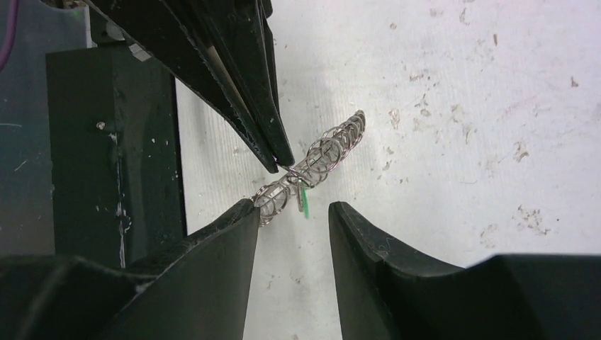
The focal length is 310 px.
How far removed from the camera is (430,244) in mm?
308

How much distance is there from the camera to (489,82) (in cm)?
32.1

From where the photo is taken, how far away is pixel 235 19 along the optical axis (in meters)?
0.111

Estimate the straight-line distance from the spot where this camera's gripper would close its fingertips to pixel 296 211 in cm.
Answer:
16.6

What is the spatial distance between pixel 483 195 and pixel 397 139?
104 mm

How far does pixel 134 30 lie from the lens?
0.335ft

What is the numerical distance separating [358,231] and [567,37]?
383 millimetres

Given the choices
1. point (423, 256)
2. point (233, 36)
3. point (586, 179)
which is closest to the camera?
point (423, 256)

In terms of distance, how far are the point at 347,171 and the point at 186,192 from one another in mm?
168

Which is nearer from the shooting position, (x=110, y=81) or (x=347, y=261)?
(x=347, y=261)

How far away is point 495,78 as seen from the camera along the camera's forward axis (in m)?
0.321

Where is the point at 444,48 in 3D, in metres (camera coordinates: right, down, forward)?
(0.156, -0.129, 0.325)

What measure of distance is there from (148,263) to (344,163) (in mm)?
257

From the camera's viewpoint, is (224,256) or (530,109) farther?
(530,109)

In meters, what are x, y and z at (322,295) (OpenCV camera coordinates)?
(0.024, 0.125, 0.305)

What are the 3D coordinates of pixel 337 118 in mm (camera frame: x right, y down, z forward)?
(41, -53, 321)

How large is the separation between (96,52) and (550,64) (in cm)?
48.6

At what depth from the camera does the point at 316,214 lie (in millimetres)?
312

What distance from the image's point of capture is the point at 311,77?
12.81 inches

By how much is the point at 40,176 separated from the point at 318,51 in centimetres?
32.2

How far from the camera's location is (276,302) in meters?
0.306

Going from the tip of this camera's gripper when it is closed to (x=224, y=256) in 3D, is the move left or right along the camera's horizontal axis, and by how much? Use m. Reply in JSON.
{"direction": "left", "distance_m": 0.018}

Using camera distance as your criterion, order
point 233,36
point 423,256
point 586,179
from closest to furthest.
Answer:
point 423,256
point 233,36
point 586,179

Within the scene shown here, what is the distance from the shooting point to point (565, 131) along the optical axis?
12.42 inches

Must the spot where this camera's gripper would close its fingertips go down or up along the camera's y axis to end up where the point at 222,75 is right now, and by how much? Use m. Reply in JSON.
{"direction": "up", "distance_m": 0.056}

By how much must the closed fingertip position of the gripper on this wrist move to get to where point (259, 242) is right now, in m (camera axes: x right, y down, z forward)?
(-0.036, 0.056, 0.162)
